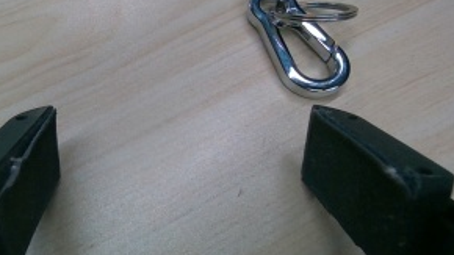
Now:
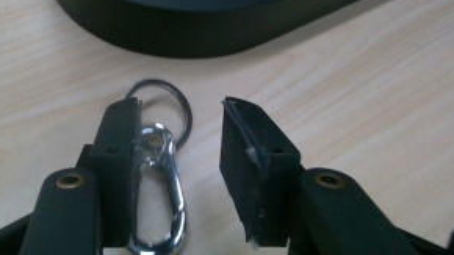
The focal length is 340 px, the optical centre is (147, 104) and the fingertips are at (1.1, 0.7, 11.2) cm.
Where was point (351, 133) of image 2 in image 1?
out of view
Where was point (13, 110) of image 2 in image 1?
out of view
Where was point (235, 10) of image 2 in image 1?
out of view
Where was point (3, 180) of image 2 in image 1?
[125, 10]
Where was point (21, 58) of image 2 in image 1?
out of view
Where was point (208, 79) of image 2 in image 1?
out of view
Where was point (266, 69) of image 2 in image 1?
out of view
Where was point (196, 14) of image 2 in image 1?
out of view
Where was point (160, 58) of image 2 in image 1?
out of view
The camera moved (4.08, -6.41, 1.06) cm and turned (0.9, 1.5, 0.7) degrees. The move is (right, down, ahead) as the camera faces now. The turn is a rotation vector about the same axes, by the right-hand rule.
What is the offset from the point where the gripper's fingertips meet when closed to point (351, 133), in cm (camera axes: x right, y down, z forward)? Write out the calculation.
Same point in image 1: out of view, so can't triangulate
Estimated depth ≈ 13.9 cm
Right of the camera = (x - centre x) × depth / focal length = (351 - 147) × 13.9 / 340 = 8.3 cm
Down from the camera = (y - centre y) × depth / focal length = (133 - 104) × 13.9 / 340 = 1.2 cm
From the fingertips = (right, down, depth) - fingertips = (8.3, 1.2, 13.9) - (1.1, 0.7, 11.2) = (7.2, 0.5, 2.7) cm
Would the fingertips close on that exact spot? no
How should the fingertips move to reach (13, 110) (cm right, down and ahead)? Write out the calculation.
Same point in image 1: out of view, so can't triangulate
Estimated depth ≈ 14.1 cm
Right of the camera = (x - centre x) × depth / focal length = (13 - 147) × 14.1 / 340 = -5.6 cm
Down from the camera = (y - centre y) × depth / focal length = (110 - 104) × 14.1 / 340 = 0.2 cm
From the fingertips = (right, down, depth) - fingertips = (-5.6, 0.2, 14.1) - (1.1, 0.7, 11.2) = (-6.7, -0.5, 2.9) cm
Would the fingertips close on that exact spot? no
